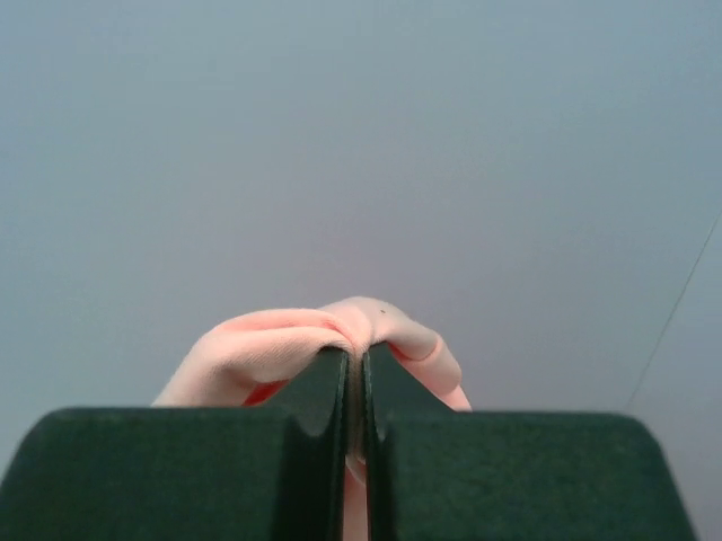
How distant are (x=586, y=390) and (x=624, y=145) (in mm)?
240

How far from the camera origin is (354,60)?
0.905 ft

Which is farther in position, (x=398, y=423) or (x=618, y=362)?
(x=618, y=362)

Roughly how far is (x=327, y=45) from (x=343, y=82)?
23mm

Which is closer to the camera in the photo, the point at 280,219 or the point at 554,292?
the point at 280,219

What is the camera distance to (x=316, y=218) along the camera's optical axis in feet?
1.073

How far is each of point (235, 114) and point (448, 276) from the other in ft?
0.647

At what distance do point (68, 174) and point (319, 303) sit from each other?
0.654ft

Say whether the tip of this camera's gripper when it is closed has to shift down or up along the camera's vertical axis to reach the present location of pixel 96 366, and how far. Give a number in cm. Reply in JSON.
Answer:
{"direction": "down", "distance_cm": 6.0}

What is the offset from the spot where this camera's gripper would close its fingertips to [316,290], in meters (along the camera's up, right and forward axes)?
(0.007, -0.034, 0.205)

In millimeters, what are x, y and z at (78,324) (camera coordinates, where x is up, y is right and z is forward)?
(-39, -229, 355)

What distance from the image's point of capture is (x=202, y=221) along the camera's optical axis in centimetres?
32.2

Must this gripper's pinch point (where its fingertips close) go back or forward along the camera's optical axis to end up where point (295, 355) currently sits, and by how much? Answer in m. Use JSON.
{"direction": "back", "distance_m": 0.037}

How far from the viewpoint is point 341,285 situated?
0.353 meters

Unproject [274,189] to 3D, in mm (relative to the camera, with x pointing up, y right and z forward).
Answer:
(61, -61, 315)

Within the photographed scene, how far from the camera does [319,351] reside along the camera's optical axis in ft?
0.373

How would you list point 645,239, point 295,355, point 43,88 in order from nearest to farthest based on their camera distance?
1. point 295,355
2. point 43,88
3. point 645,239

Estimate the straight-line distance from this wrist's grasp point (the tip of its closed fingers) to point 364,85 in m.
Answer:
0.195

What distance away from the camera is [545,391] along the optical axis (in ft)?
1.408

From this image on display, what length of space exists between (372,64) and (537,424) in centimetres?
28.4

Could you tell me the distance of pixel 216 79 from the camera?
27.6 centimetres

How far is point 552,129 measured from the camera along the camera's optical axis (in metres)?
0.303

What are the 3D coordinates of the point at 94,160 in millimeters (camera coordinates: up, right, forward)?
(77, -180, 295)

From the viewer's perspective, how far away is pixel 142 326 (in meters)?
0.360

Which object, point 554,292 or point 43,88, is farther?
point 554,292

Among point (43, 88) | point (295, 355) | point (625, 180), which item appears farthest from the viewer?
point (625, 180)

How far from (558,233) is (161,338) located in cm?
33.1
